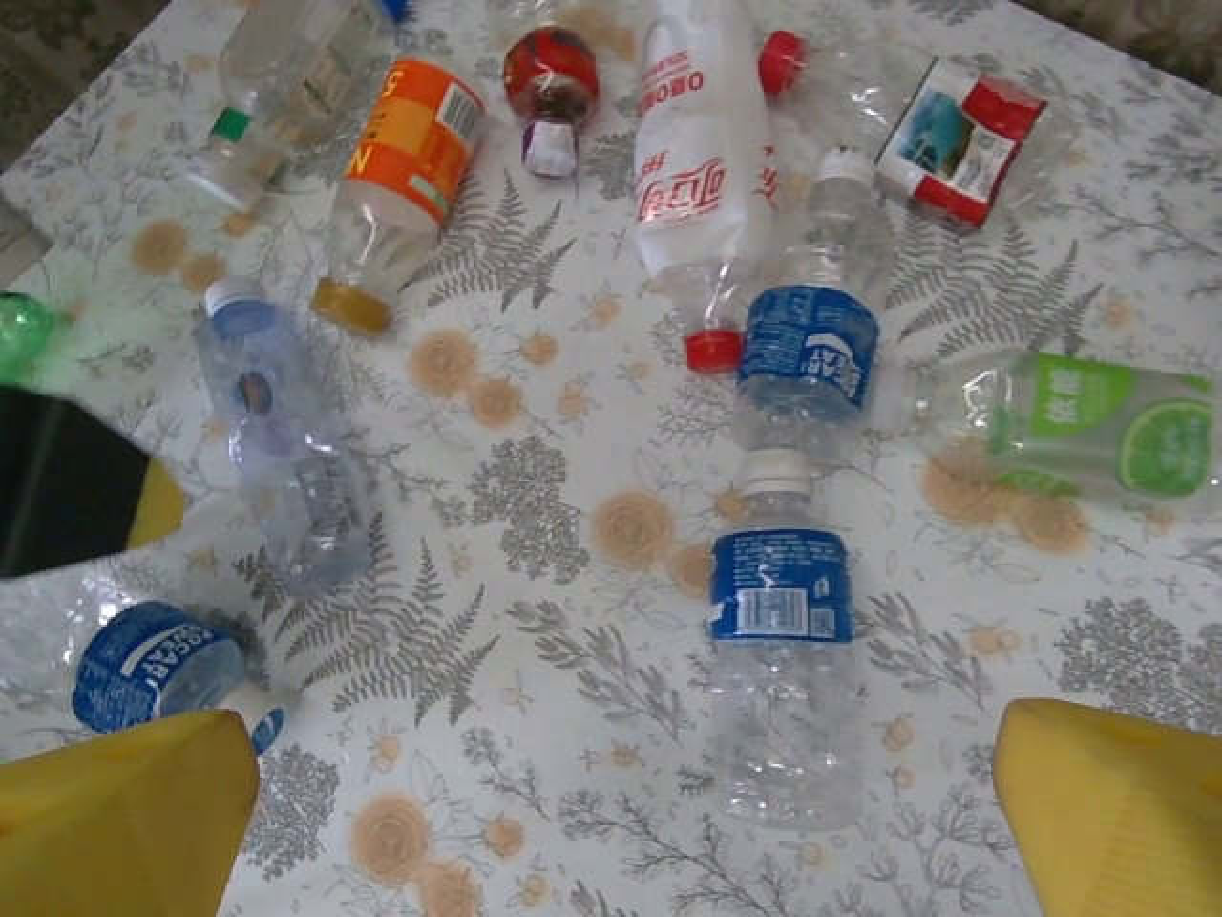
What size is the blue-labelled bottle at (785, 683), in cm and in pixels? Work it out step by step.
True size ≈ 16.7 cm
Endpoints: (782, 449), (788, 825)
Size in the image = √((788 − 782)² + (825 − 449)²) = 376 px
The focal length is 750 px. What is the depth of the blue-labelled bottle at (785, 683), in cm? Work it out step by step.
Distance = focal length × true size / size in the image = 750 × 16.7 / 376 = 33.3 cm
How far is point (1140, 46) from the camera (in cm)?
42.7
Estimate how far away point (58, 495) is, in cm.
23.4
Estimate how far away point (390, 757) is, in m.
0.377
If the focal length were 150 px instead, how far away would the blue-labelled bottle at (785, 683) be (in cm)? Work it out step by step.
Distance = focal length × true size / size in the image = 150 × 16.7 / 376 = 6.7 cm
